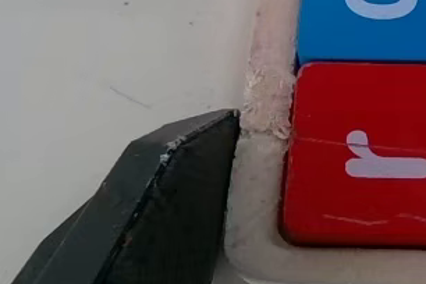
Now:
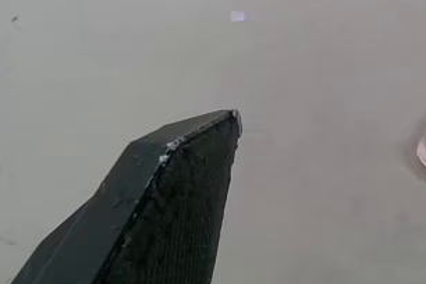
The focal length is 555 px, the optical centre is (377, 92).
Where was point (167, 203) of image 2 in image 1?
on the gripper
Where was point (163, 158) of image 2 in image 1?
on the gripper
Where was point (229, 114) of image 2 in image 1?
on the gripper
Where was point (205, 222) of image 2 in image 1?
on the gripper
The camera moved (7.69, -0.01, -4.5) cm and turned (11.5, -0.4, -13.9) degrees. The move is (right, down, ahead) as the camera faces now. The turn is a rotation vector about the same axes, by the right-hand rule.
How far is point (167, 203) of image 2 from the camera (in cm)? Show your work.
In image 1: it moves with the camera, so can't triangulate
Depth ≈ 7.1 cm
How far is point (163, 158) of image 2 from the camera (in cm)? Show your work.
In image 1: it moves with the camera, so can't triangulate
Depth ≈ 7.4 cm
